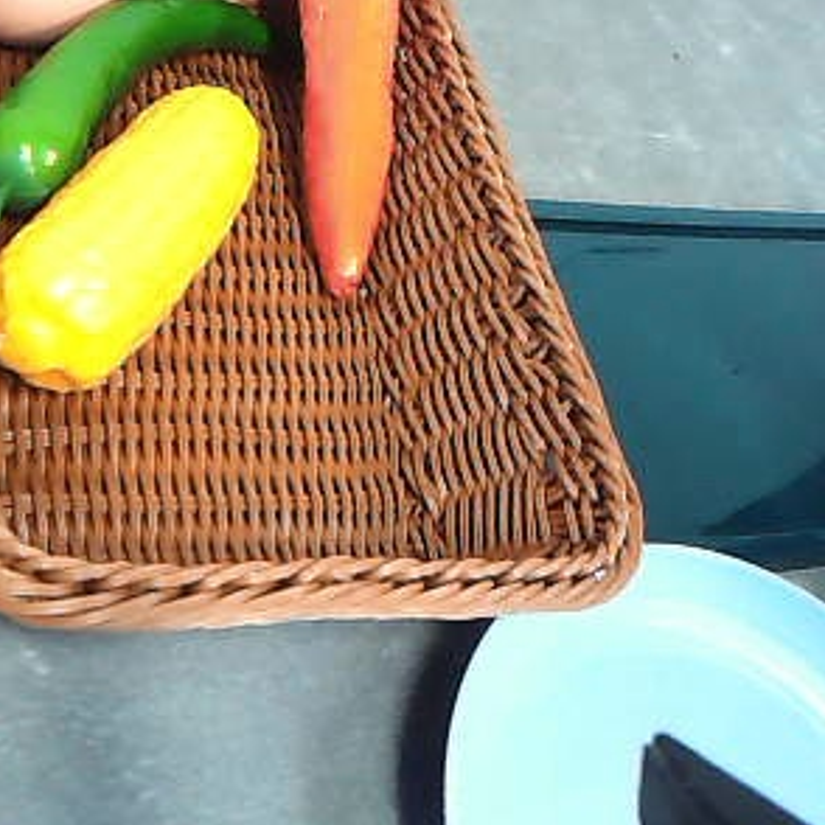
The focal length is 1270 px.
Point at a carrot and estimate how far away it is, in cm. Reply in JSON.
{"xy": [349, 51], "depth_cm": 42.7}
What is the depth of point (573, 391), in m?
0.37
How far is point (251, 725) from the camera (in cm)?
34.6
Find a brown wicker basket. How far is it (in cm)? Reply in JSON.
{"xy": [234, 596], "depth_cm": 28.9}
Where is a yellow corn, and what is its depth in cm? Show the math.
Position in the image: (113, 234)
Opposite edges: (71, 182), (184, 295)
Size in the image = sqrt((184 - 71)**2 + (295 - 182)**2) = 160 px
Actual size ~ 4.3 cm
Depth = focal length * actual size / size in the image = 1270 * 4.3 / 160 = 34.1 cm
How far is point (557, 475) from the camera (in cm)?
36.3
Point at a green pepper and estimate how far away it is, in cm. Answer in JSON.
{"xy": [79, 74], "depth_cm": 39.3}
